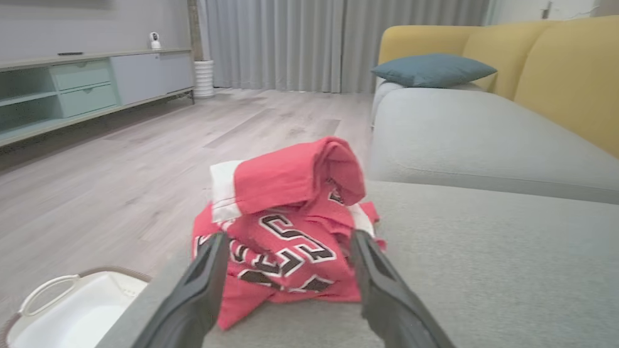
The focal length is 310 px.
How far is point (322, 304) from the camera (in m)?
0.269
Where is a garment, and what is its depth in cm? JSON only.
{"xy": [289, 189], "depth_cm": 24.9}
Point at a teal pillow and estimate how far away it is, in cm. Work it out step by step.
Location: (436, 69)
Opposite edges: (371, 70), (496, 70)
Size in pixels = 496 - 371 = 125 px
Physical size ~ 65.4 cm
Depth = focal length * physical size / size in pixels = 310 * 65.4 / 125 = 162.2 cm
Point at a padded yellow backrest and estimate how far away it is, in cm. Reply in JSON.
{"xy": [604, 82], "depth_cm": 82.7}
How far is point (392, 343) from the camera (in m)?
0.075
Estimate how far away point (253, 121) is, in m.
2.377
